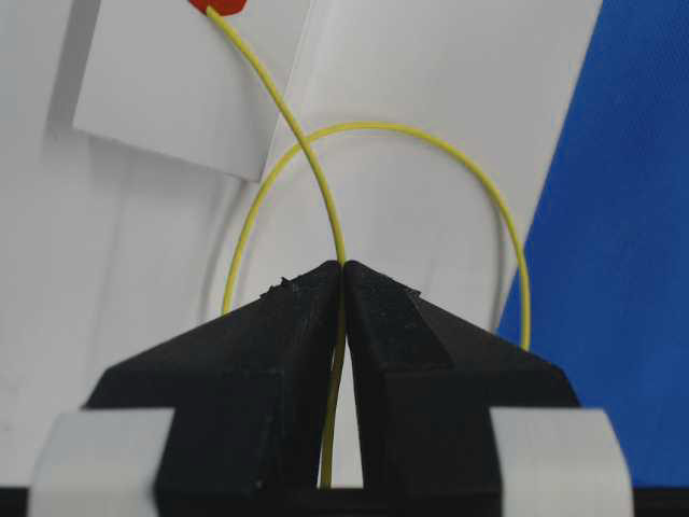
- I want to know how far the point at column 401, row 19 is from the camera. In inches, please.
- 8.2 in.
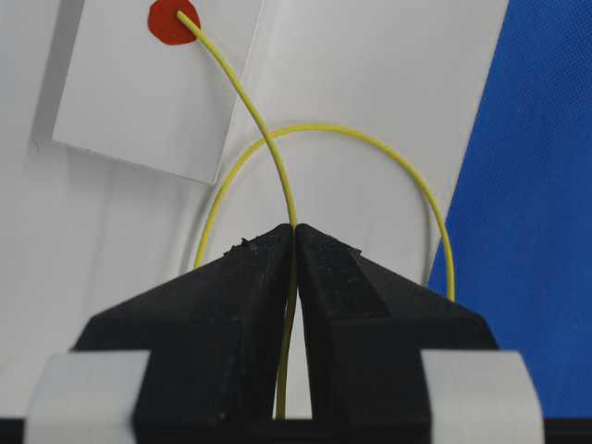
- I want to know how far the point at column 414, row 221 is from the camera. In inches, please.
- 8.7 in.
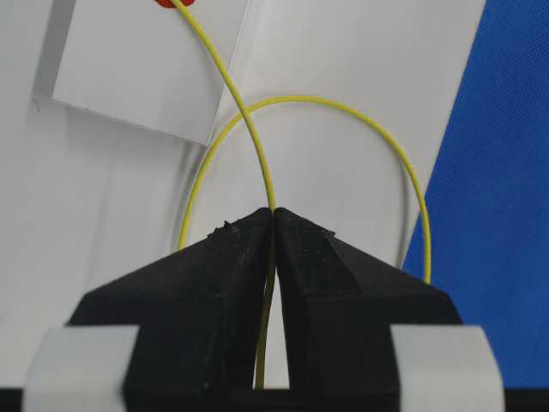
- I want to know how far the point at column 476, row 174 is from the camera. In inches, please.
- 8.9 in.
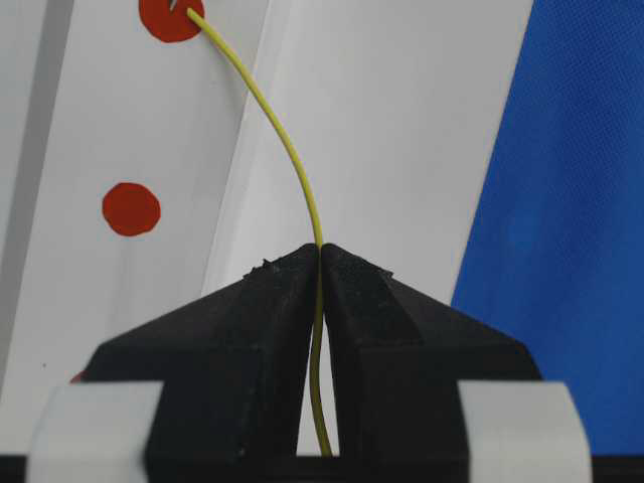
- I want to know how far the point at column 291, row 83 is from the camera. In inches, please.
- 8.2 in.
